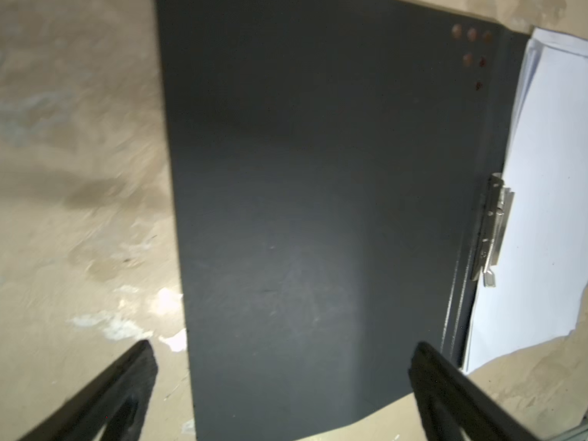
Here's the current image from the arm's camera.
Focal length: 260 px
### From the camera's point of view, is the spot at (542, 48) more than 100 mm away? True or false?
true

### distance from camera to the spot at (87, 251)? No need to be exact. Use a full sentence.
In camera coordinates, the spot at (87, 251) has a depth of 135 mm.

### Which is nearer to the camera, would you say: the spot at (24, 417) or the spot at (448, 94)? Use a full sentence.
Looking at the spot at (24, 417) and the spot at (448, 94), what sits nearer the lens is the spot at (24, 417).

